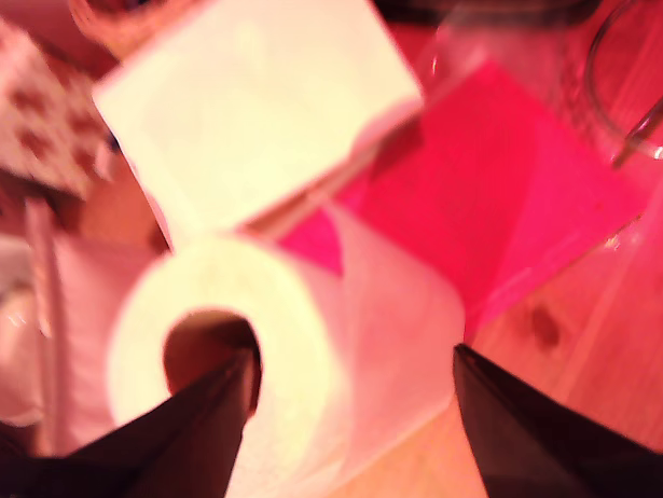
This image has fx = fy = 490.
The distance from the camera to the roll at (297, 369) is 6.4 in.
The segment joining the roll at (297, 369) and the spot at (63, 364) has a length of 8.6 in.
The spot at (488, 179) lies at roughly 14.0 in from the camera.
